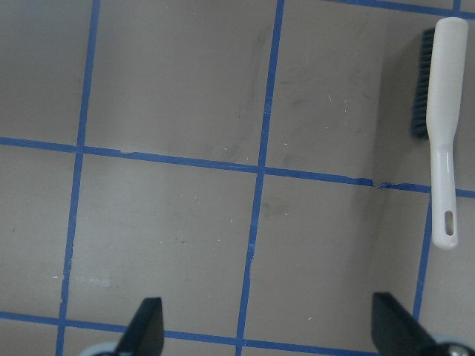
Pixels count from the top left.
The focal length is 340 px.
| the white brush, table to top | 89 millimetres |
